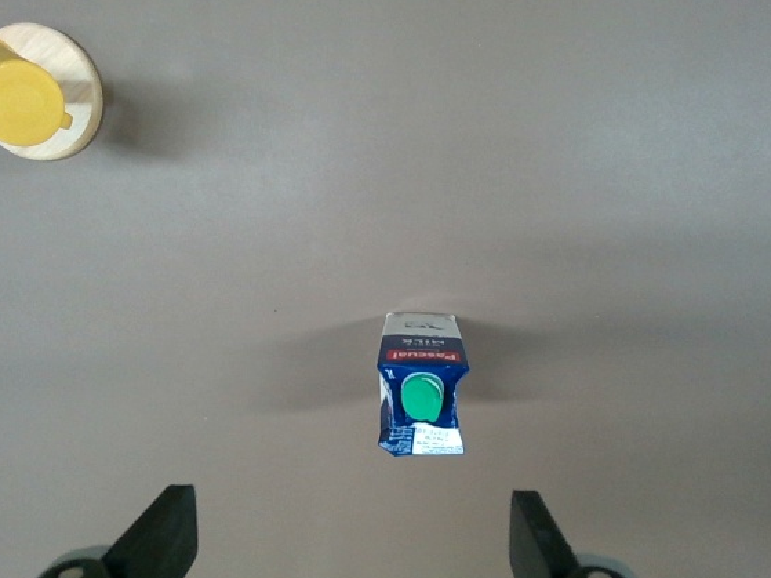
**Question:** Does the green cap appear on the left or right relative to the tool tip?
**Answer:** Right, as far as I can tell.

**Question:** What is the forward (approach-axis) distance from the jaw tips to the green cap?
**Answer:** Roughly 234 mm ahead of the tips.

